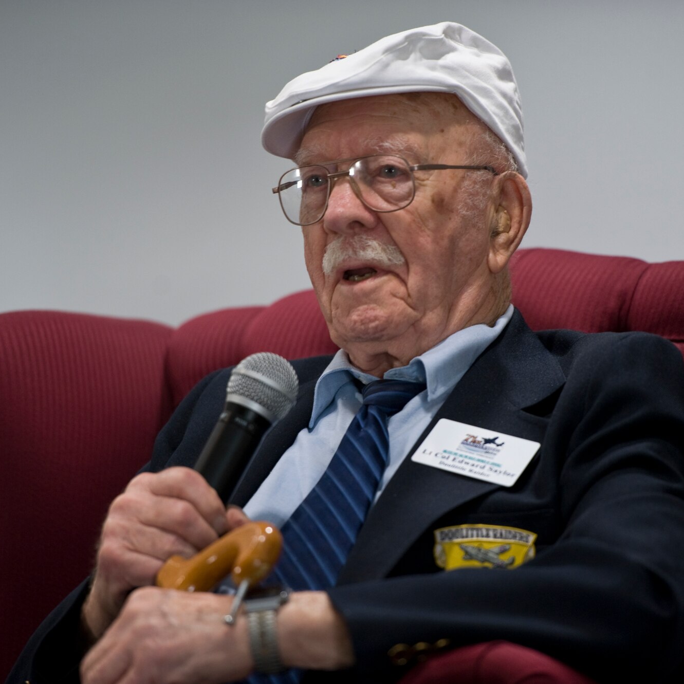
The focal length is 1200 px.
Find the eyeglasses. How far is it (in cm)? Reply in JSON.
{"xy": [363, 179], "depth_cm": 101.8}
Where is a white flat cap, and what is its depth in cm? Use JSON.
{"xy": [407, 73], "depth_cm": 99.0}
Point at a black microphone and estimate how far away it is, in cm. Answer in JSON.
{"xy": [246, 417], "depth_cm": 80.2}
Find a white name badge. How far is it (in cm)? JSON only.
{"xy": [476, 452], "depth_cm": 90.7}
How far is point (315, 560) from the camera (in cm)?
88.4
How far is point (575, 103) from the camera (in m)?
1.360
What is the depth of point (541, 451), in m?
0.895
